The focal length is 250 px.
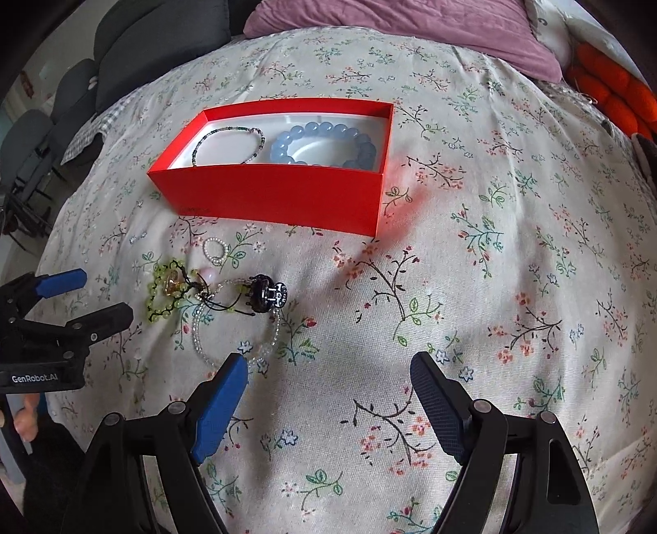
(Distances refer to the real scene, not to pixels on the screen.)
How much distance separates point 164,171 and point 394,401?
0.21 meters

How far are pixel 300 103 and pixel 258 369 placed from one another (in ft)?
0.66

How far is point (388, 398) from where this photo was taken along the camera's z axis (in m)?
0.12

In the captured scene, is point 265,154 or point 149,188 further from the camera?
point 149,188

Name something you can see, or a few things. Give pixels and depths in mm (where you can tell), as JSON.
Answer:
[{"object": "black hair clip", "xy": [266, 293], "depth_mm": 148}, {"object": "small pearl ring", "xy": [215, 250]}, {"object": "floral bedspread", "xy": [513, 255], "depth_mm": 150}, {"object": "clear bead bracelet", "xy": [237, 328]}, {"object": "red box", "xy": [279, 192], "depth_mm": 148}]

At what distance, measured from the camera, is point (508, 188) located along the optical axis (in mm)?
172

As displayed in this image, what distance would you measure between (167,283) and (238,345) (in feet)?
0.27

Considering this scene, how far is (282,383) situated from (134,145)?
17.75 inches

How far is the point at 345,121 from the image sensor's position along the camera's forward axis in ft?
0.54

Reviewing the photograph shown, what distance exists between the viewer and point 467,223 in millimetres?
160

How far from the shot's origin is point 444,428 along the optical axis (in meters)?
0.07

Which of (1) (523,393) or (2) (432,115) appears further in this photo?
(2) (432,115)

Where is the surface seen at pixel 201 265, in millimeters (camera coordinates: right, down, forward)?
(-97, -18, 174)

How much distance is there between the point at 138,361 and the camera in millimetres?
146

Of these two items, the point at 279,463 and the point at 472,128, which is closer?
the point at 279,463

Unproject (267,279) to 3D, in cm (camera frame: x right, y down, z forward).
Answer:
(-3.8, -0.6, 15.1)

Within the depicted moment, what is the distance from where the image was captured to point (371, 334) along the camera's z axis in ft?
0.46

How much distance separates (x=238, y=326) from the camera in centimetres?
15.6
